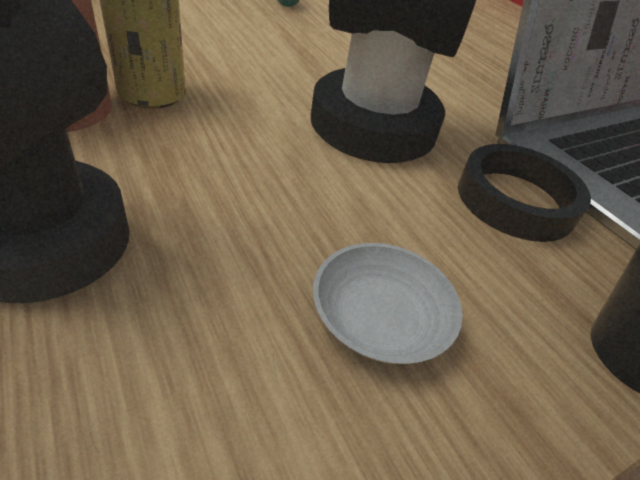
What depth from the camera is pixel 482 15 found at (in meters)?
0.750

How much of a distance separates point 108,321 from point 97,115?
0.683ft

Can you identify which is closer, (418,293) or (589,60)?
(418,293)

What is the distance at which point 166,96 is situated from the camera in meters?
0.396

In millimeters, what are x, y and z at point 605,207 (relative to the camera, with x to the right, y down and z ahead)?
(231, -26, 365)

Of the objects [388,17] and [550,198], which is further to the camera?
[550,198]

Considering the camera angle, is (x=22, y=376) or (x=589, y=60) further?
(x=589, y=60)

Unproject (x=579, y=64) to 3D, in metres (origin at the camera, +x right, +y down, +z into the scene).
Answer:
(0.252, -0.171, 0.438)

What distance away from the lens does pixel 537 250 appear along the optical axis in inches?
13.13

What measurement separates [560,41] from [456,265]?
10.01 inches

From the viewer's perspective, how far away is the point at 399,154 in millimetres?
382

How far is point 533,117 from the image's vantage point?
0.440m

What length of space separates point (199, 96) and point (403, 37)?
0.201 m

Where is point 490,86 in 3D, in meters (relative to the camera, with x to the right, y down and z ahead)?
(0.205, -0.184, 0.541)

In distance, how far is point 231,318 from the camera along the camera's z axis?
255 millimetres

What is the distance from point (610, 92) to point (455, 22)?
10.95 inches

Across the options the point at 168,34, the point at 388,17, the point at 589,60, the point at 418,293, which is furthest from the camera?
the point at 589,60

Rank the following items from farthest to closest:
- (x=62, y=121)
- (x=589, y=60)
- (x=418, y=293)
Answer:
(x=589, y=60) > (x=418, y=293) > (x=62, y=121)

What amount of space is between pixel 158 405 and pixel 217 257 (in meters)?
0.100

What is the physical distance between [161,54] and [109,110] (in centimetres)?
6.8

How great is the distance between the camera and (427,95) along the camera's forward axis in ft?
1.370

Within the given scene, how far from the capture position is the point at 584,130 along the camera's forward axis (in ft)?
1.515

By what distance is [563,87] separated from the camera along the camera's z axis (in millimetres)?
442
